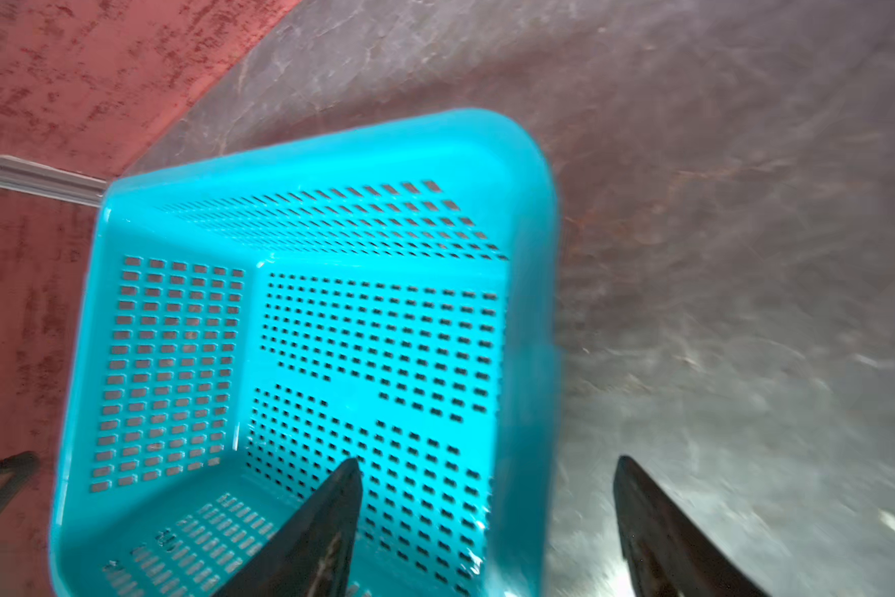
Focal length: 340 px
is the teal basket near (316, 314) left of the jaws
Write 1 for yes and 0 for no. 1
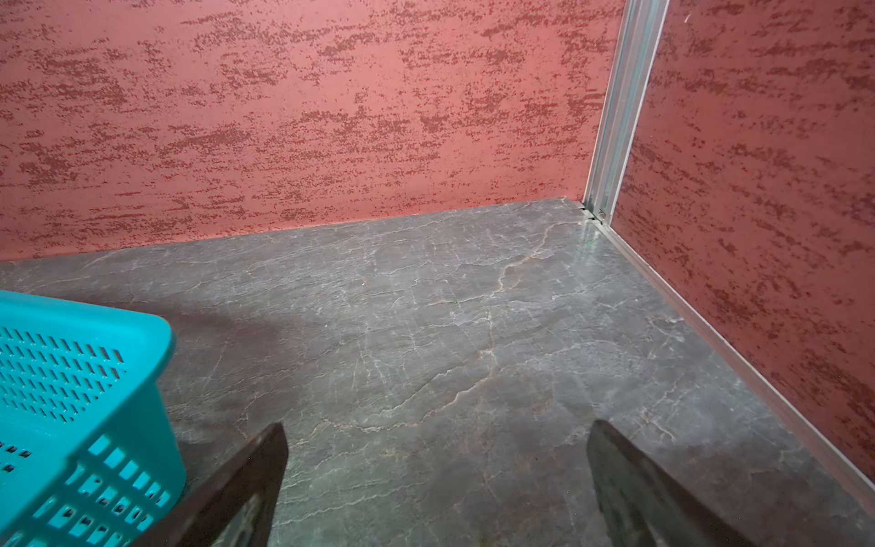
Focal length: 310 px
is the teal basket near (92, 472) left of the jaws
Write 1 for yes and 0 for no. 1
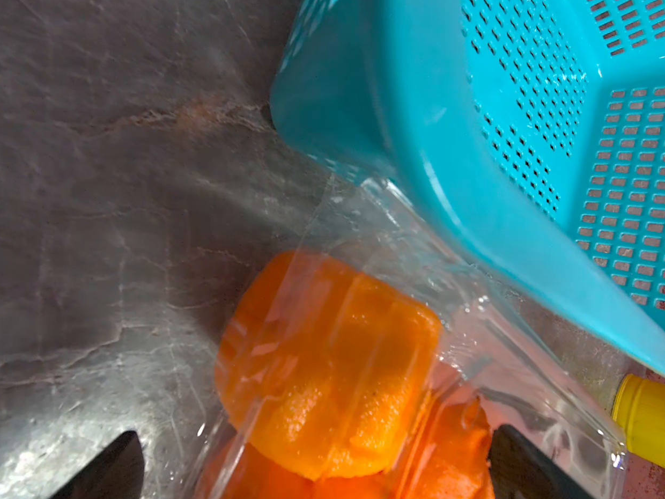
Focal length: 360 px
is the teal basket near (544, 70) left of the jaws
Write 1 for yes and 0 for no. 0
